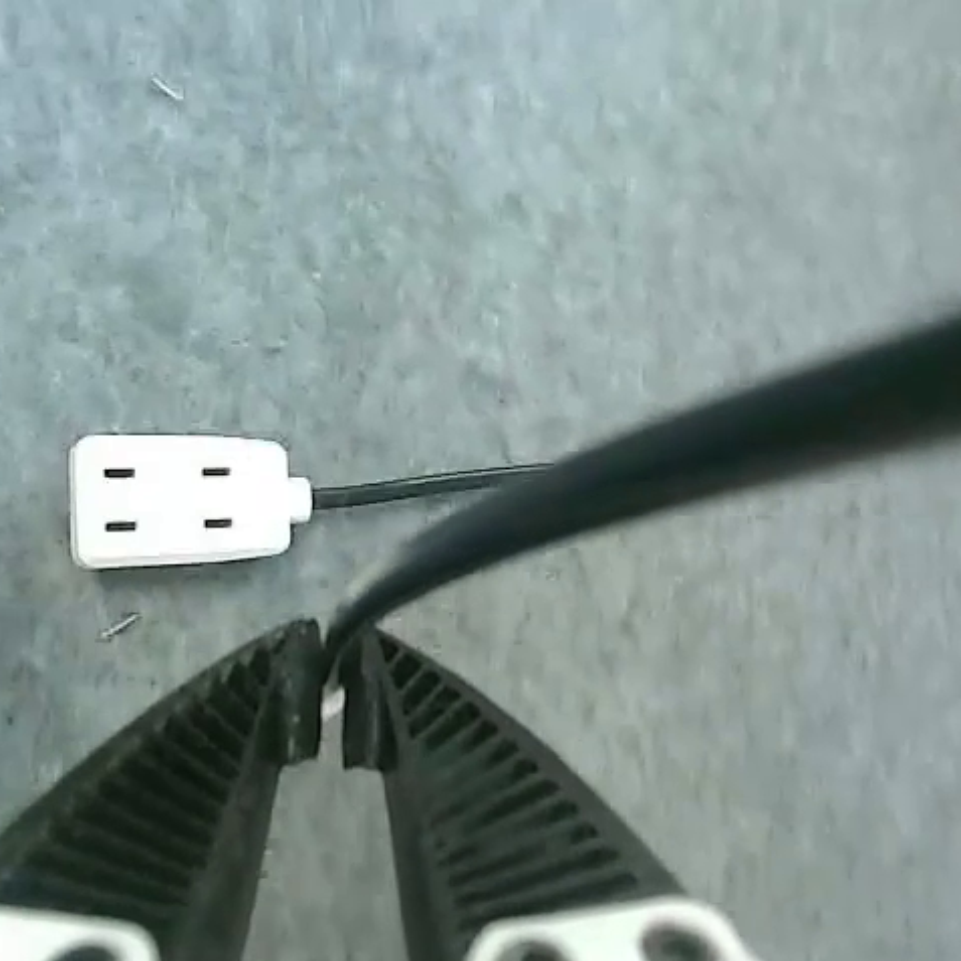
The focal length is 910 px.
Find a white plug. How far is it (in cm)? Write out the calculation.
Pixel: (190, 498)
Opposite edges: (71, 502), (311, 502)
Span in pixels = 311 − 71 = 240 px
True span ≈ 5.7 cm
Depth = focal length × true span / span in pixels = 910 × 5.7 / 240 = 21.6 cm
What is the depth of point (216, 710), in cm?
10.8
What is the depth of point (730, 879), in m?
0.285
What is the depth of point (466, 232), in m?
0.274
